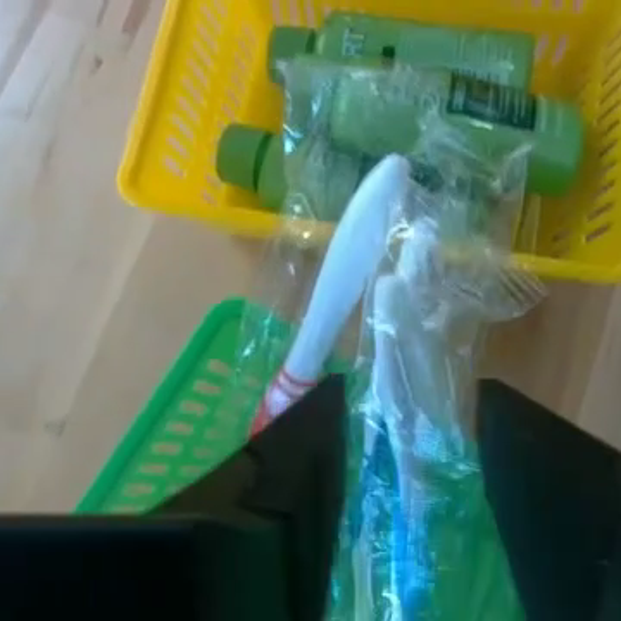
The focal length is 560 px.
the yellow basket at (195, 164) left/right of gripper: left
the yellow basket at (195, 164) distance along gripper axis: 0.10 m
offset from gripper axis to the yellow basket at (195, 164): left 0.07 m / up 0.04 m
